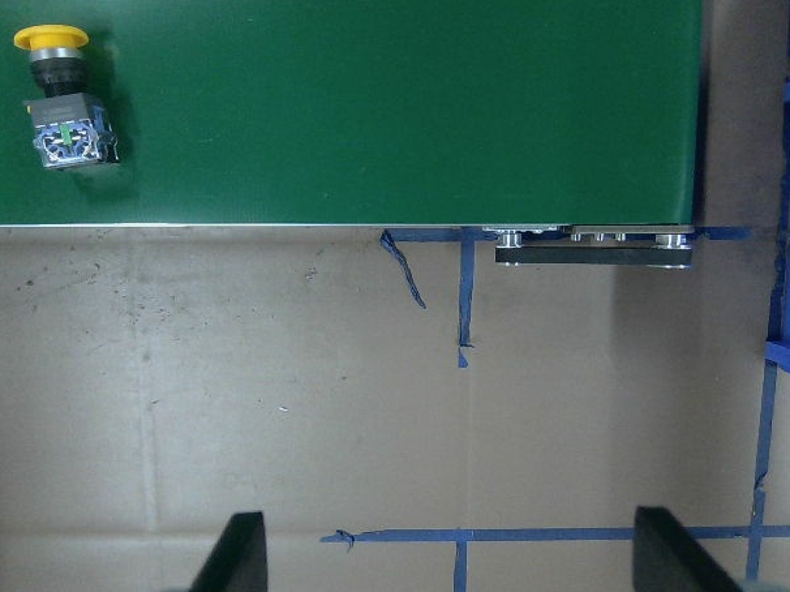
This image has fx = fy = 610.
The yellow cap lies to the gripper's left.
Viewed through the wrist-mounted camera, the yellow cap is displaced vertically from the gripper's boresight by 192 millimetres up.
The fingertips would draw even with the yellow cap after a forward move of 215 millimetres.
